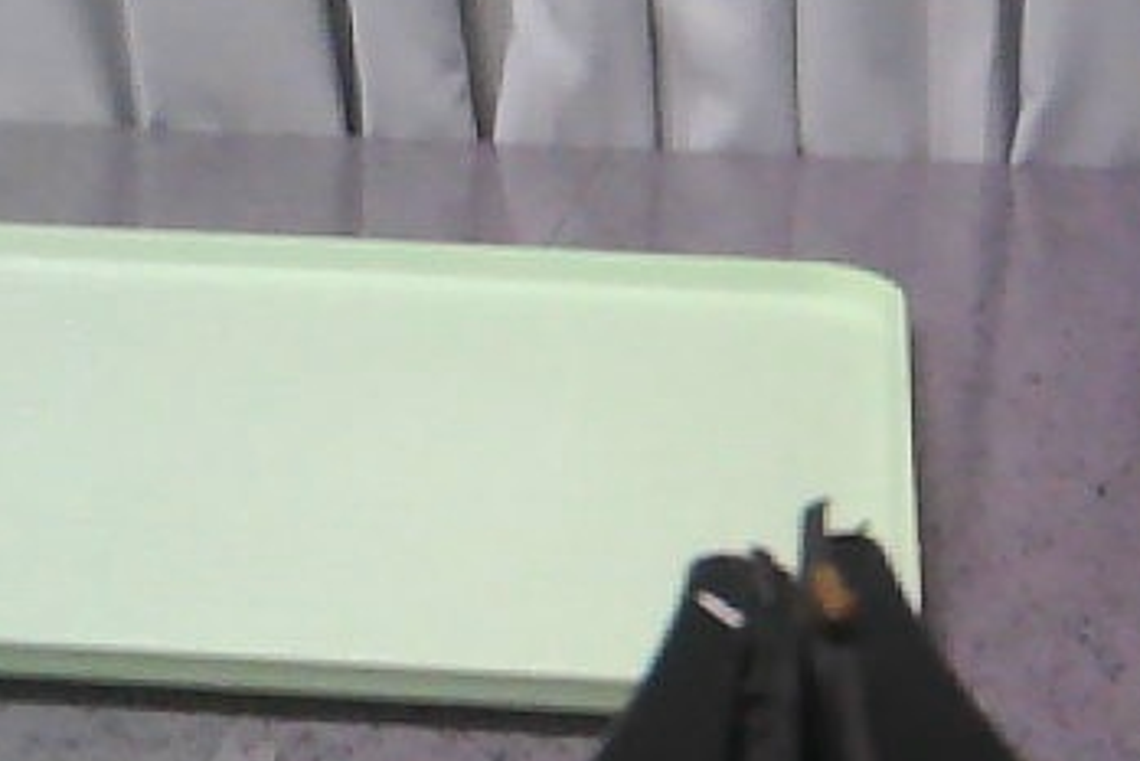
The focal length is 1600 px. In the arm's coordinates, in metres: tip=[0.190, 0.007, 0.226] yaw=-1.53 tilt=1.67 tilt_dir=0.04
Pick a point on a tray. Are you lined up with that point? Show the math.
Tray: at (282, 452)
Going straight down, the gripper lands: below the picture
Offset right in the picture ≈ -0.132 m
Offset up in the picture ≈ 0.288 m
Picture right, in the arm's axes = (cos(yaw), sin(yaw)) = (cos(-1.53), sin(-1.53)) = (0.041, -0.999)
Picture up, in the arm's axes = (-sin(yaw), cos(yaw)) = (0.999, 0.041)
Move = offset right × picture right + offset up × picture up = -0.132 × (0.041, -0.999) + 0.288 × (0.999, 0.041) = (0.282, 0.144) m
Target = tip + move = (0.190, 0.007) + (0.282, 0.144) = (0.472, 0.151) m
Length of the move = √(0.282² + 0.144²) = 0.317 m
Lined up (within 0.02 m)? 0.317 ≥ 0.02, so no
